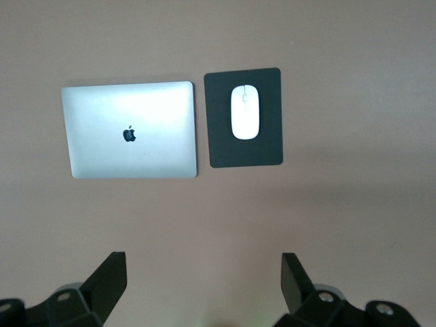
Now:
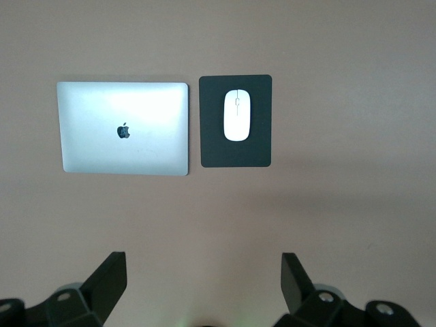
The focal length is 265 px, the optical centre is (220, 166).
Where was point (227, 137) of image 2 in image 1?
[235, 136]
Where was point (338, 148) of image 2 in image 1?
[355, 142]
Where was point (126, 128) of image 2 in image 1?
[132, 131]
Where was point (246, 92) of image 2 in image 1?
[254, 88]
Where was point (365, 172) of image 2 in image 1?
[385, 167]
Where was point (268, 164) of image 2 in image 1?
[280, 162]
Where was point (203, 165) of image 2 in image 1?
[212, 166]
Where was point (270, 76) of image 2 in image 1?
[278, 69]
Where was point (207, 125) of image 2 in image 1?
[214, 124]
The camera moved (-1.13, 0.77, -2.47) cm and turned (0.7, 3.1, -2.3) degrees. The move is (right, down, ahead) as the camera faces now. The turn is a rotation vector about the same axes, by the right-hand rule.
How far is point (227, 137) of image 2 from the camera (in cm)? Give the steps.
In image 1: (235, 136)
Lens distortion: small
Without the rotation = (235, 136) rotated by (-0.7, -3.1, 2.3) degrees = (222, 140)
Parallax in x = 222 - 227 = -5 px, too small to triangulate
Estimated depth ≈ 61.4 cm
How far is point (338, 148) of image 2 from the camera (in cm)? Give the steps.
In image 1: (355, 142)
Lens distortion: small
Without the rotation = (355, 142) rotated by (-0.7, -3.1, 2.3) degrees = (338, 151)
Parallax in y = 151 - 148 = 3 px, too small to triangulate
Estimated depth ≈ 61.0 cm
